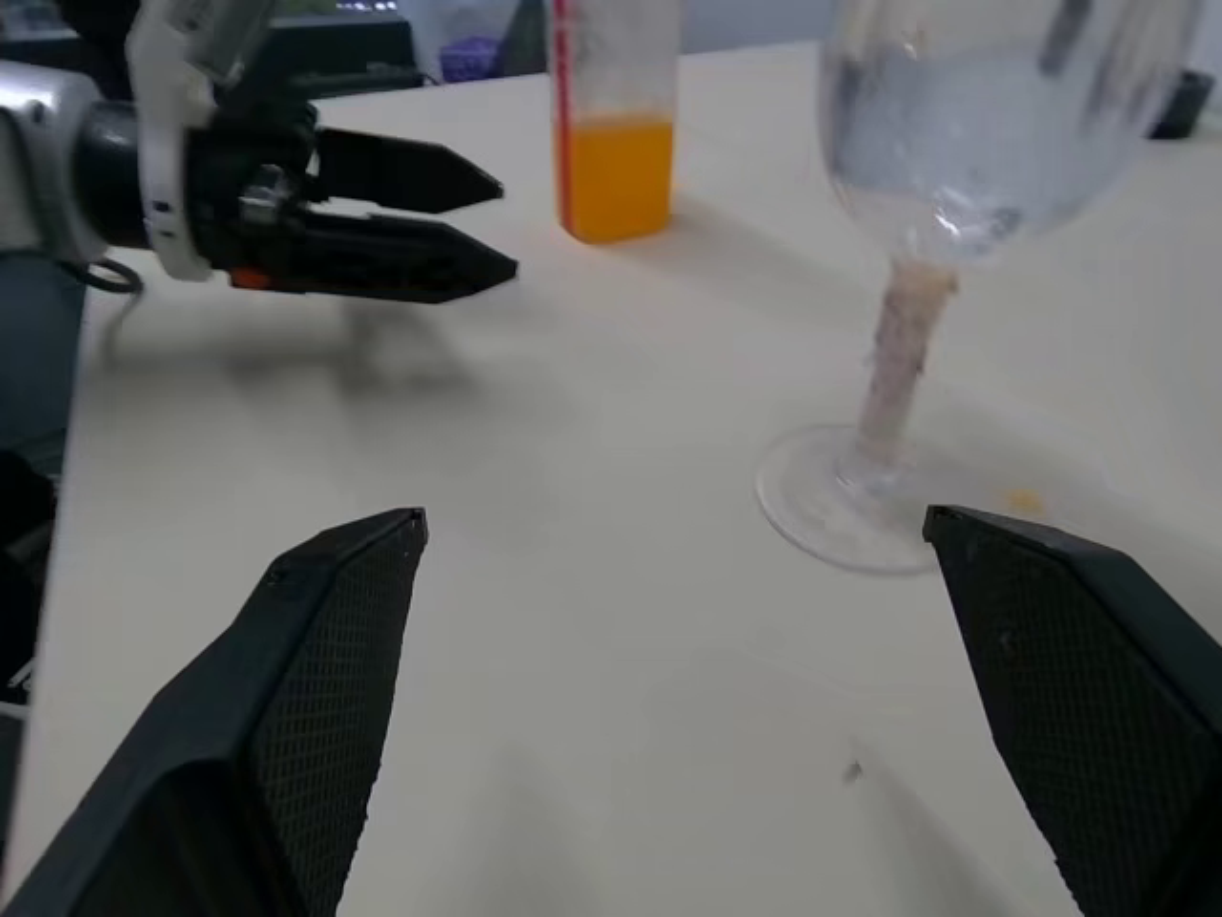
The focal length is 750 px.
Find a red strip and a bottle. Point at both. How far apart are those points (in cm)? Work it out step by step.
Red strip: at (562, 142), depth ≈ 35.9 cm
Bottle: at (613, 52), depth ≈ 33.6 cm
Difference across the image ≈ 3.9 cm
Depth difference = 35.9 - 33.6 = 2.3 cm
Straight-line distance = sqrt(difference across the image^2 + depth difference^2) = sqrt(3.9^2 + 2.3^2) = 4.5 cm
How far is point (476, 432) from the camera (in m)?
0.259
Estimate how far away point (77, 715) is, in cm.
18.0
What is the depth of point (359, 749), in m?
0.076
